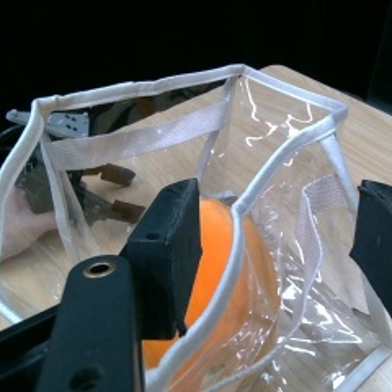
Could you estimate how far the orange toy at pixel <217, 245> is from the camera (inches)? 9.0 inches or so.
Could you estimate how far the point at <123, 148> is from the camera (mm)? The camera is 319 millimetres from the point at <123, 148>.
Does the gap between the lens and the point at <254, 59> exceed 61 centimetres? yes
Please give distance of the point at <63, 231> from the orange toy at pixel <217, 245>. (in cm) roughly 16.7 centimetres
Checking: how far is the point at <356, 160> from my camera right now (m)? 0.455 metres.
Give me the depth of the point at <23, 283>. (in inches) It's 16.2 inches away.
